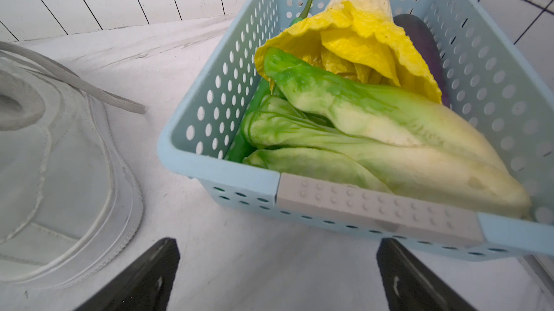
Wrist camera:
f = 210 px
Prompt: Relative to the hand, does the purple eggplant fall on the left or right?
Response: To reach the purple eggplant, the hand has to go right.

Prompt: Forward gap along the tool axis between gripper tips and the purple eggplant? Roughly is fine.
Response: Along the tool axis, the purple eggplant sits beyond the tool tip by 19 cm.

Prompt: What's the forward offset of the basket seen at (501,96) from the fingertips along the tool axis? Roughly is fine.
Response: Counting only the direction the gripper points, the basket is ahead of the jaw tips by 7 cm.

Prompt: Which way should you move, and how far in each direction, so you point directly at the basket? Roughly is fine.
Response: Aligning the claw with the basket in the gripper's frame takes 15 cm to the right and 4 cm up.

